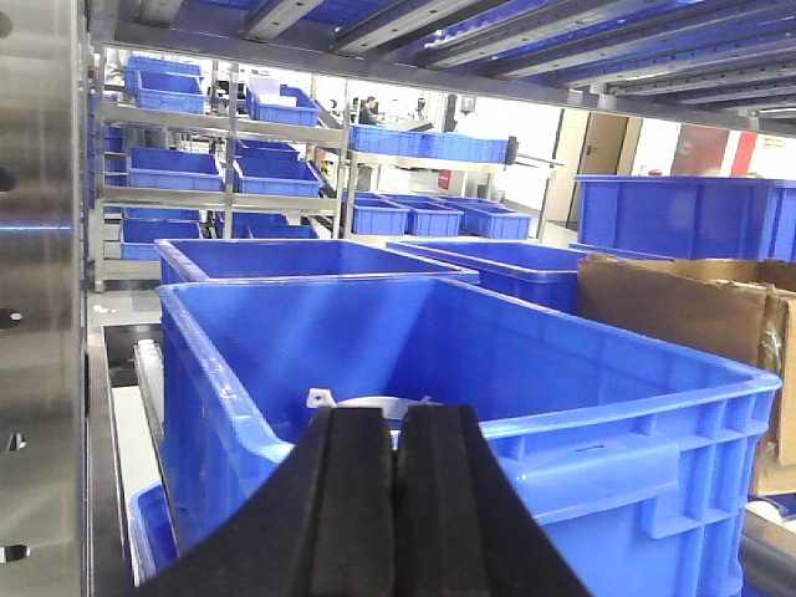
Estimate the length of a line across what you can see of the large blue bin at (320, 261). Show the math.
True size ~ 39.2 cm
Edges: (162, 261), (439, 261)
Size in pixels = 439 - 162 = 277 px
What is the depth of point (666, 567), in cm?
36.6
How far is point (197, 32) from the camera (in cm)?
91.9
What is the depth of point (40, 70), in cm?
20.8
